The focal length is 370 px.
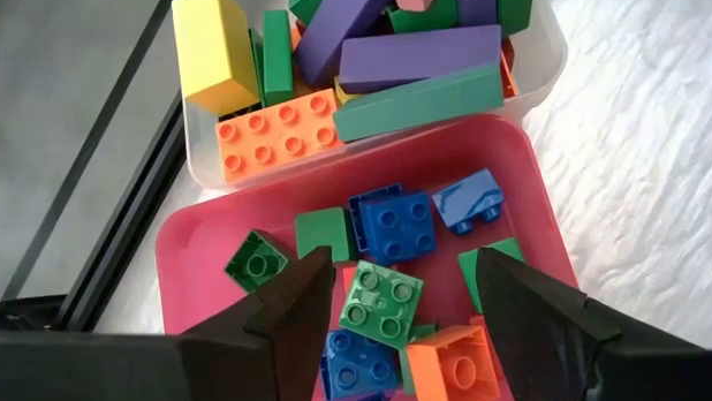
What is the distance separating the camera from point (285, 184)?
0.605 ft

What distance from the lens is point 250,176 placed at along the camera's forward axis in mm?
182

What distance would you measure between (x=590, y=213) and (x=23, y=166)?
6.960 ft

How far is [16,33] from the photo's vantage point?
1.760 m

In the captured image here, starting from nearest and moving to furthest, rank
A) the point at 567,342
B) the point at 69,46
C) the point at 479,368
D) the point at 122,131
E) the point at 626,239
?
1. the point at 567,342
2. the point at 479,368
3. the point at 626,239
4. the point at 122,131
5. the point at 69,46

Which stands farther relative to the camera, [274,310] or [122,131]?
[122,131]

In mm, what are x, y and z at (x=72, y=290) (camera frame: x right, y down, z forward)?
(-209, 66, 273)

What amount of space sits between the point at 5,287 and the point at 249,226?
1948 millimetres

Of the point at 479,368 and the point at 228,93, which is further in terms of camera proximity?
the point at 228,93

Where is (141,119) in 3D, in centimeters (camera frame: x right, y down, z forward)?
(-84.2, -31.8, 146.4)

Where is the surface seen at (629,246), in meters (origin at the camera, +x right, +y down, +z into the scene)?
(0.143, 0.024, 0.191)

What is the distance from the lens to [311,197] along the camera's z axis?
202 millimetres

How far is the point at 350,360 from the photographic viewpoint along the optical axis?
0.176 meters

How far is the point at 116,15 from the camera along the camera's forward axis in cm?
159.6

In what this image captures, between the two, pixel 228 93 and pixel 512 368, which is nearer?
pixel 512 368

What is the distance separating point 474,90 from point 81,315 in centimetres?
30.0

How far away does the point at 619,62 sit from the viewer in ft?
0.678

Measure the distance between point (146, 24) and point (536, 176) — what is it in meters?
1.824

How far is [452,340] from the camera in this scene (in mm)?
155

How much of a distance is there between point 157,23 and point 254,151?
169.6 cm

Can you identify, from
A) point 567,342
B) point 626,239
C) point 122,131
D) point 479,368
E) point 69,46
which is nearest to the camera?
point 567,342

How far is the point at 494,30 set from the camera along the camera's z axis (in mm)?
165

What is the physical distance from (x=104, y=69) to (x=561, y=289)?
193.7cm
